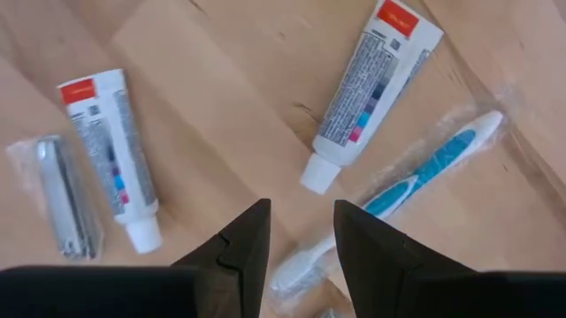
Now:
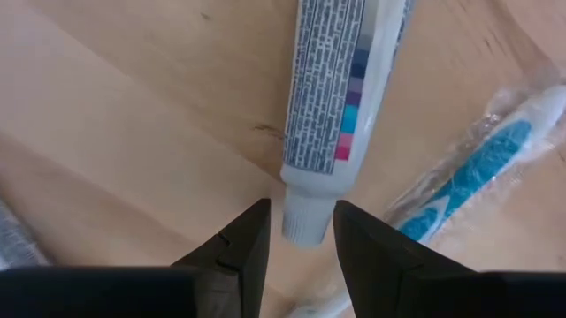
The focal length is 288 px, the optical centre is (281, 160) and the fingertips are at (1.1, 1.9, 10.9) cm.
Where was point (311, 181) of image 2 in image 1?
[331, 149]
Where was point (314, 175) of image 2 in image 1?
[334, 144]
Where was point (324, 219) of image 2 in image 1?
[332, 177]
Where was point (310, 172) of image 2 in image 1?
[332, 142]
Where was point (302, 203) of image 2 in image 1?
[321, 162]
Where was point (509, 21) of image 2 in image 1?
[465, 66]
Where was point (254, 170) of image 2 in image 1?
[291, 134]
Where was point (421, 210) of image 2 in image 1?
[399, 182]
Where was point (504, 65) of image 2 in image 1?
[460, 91]
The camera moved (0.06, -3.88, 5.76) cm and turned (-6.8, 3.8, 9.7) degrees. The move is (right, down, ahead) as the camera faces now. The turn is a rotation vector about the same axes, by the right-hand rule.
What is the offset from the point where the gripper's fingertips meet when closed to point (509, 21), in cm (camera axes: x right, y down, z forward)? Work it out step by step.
Match in image 1: (465, 66)
Lens distortion: small
Without the rotation = (465, 66) rotated by (6.8, -3.8, -9.7) degrees = (427, 2)
Disparity in x = 427 - 509 = -82 px
Pixels from centre = 427 - 281 = 146 px
Depth = (focal length * move right - pixels from centre * move ahead) / disparity = (288 * 0.06 - 146 * 5.76) / (-82) = (17.28 - 840.96) / (-82) = -823.68 / (-82) = 10.0 cm
Right of the camera = (x - centre x) * depth / focal length = (509 - 281) * 10.0 / 288 = 7.9 cm
Down from the camera = (y - centre y) * depth / focal length = (21 - 160) * 10.0 / 288 = -4.8 cm
Offset = (right, down, depth) - fingertips = (7.9, -4.8, 10.0) - (1.1, 1.9, 10.9) = (6.8, -6.7, -0.9) cm
Would closing now pinch that exact spot? no
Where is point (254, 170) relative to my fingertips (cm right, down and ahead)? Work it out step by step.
Match in image 1: (291, 134)
Lens distortion: small
Without the rotation = (291, 134) rotated by (6.8, -3.8, -9.7) degrees = (264, 99)
Disparity in y = 99 - 170 = -71 px
Pixels from centre = 99 - 160 = -61 px
Depth = (focal length * move down - pixels from centre * move ahead) / disparity = (288 * (-3.88) - (-61) * 5.76) / (-71) = (-1117.44 - (-351.36)) / (-71) = -766.08 / (-71) = 10.8 cm
Right of the camera = (x - centre x) * depth / focal length = (254 - 281) * 10.8 / 288 = -1.0 cm
Down from the camera = (y - centre y) * depth / focal length = (170 - 160) * 10.8 / 288 = 0.4 cm
Offset = (right, down, depth) - fingertips = (-1.0, 0.4, 10.8) - (1.1, 1.9, 10.9) = (-2.1, -1.5, -0.1) cm
Would closing now pinch that exact spot? maybe
